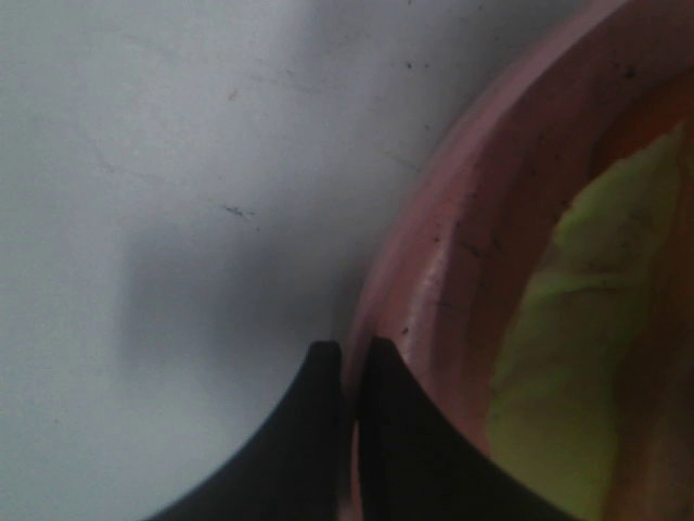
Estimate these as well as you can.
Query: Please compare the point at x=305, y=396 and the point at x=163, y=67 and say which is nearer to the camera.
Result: The point at x=305, y=396
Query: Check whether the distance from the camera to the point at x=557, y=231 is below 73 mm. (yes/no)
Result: No
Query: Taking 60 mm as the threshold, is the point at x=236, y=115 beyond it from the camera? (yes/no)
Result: Yes
